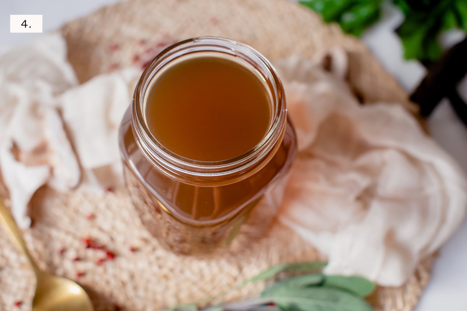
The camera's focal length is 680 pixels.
- Is the jar mouth opening's width under 20 cm? Answer yes or no.
- Yes
- Across, is the glass jar bigger than 15 cm? Answer yes or no.
- No
- Calculate the distance from the jar mouth opening at (243, 60) to the glass jar at (207, 182). No need to be exact.
- About 7 cm
- Depth estimate for the jar mouth opening, please. No need to be exact.
- About 36 cm
- Which one is more distant from the lens: the glass jar or the green leaf at (285, 268)?
- The green leaf
